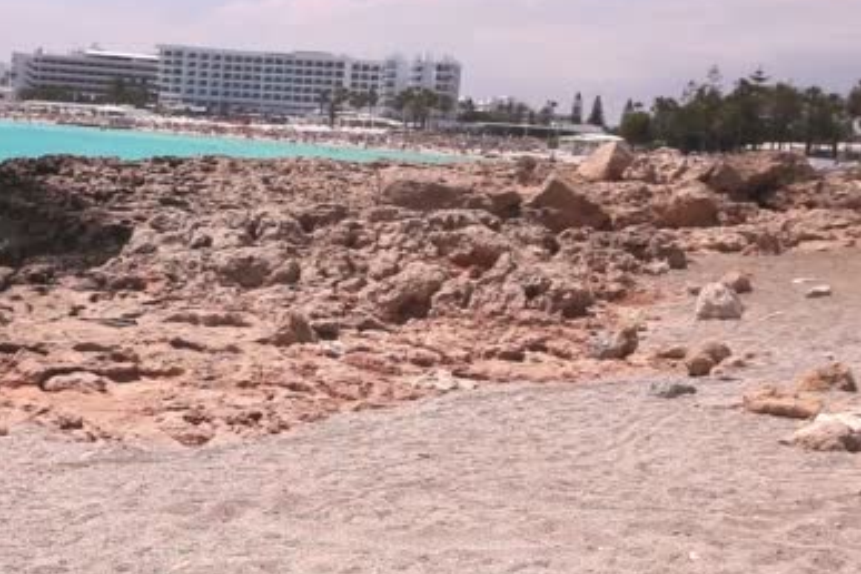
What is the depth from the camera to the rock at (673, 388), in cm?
930.5
